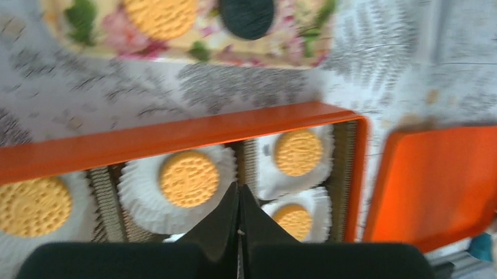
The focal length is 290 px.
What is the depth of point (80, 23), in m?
0.186
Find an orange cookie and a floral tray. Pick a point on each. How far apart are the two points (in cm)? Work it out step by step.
Orange cookie: pixel (160, 5), depth ≈ 19.1 cm
Floral tray: pixel (102, 34), depth ≈ 19.3 cm
Gap across the image ≈ 4.3 cm
Depth gap = 19.3 - 19.1 = 0.2 cm
Total distance = √(gap across the image² + depth gap²) = √(4.3² + 0.2²) = 4.3 cm
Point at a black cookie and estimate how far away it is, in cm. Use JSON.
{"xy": [246, 0], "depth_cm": 21.4}
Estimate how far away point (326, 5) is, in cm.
24.9
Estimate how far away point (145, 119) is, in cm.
22.4
